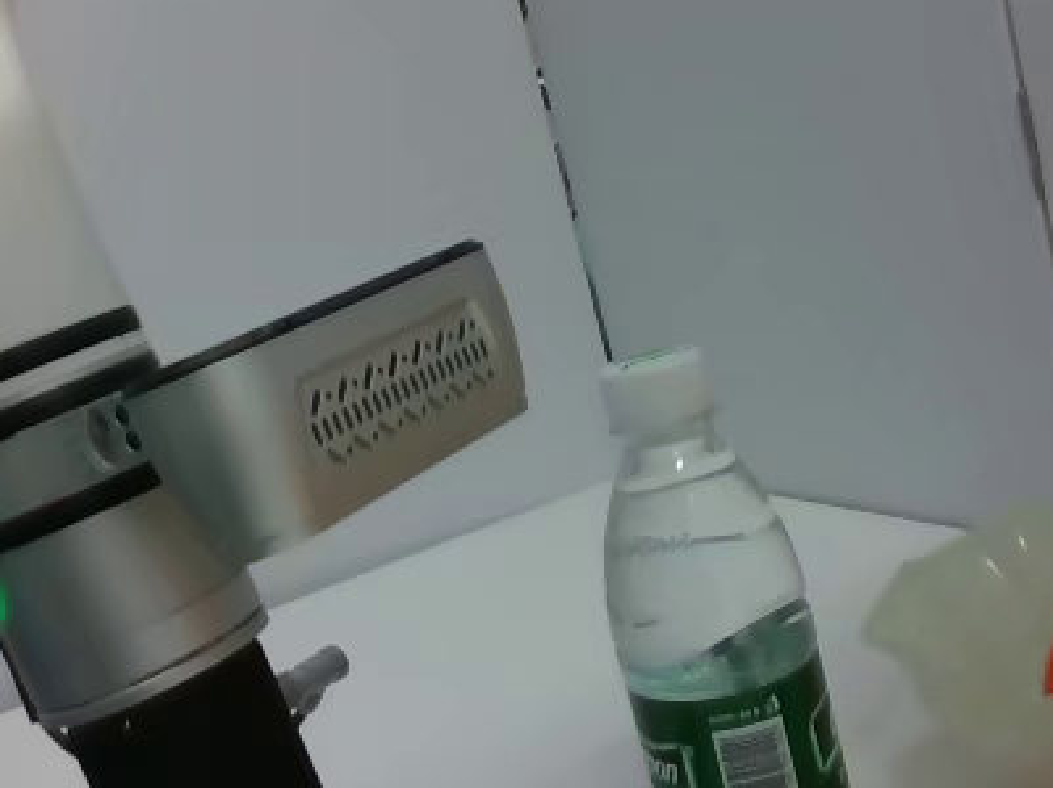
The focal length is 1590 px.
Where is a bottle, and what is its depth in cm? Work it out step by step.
Location: (710, 623)
Edge pixels: (623, 671), (813, 630)
Span in the image = √((813 − 623)² + (671 − 630)²) = 194 px
Physical span ≈ 5.7 cm
Distance = focal length × physical span / span in the image = 1590 × 5.7 / 194 = 46.7 cm
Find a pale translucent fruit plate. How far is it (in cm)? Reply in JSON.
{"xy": [972, 615], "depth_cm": 59.1}
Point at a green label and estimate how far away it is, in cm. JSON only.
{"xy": [747, 768], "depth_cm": 46.1}
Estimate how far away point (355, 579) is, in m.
0.986
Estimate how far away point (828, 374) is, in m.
0.859
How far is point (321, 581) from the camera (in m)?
0.988
